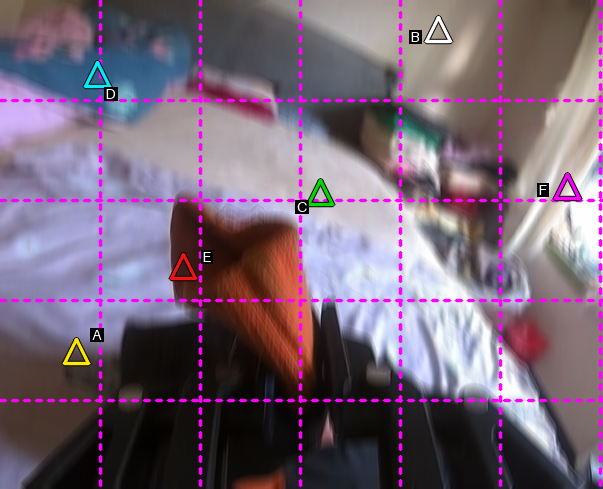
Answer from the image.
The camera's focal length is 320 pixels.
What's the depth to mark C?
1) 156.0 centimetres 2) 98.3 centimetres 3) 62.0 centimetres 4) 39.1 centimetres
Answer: 2)
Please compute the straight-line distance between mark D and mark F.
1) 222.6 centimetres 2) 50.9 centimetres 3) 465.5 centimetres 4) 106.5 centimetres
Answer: 1)
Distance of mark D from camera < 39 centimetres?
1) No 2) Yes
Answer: 1)
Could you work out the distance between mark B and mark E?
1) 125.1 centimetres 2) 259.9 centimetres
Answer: 2)
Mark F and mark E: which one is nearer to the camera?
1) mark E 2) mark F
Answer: 1)
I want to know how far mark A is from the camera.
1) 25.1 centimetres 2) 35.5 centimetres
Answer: 1)
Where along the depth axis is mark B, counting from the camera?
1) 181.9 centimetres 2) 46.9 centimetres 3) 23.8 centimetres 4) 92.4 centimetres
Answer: 1)
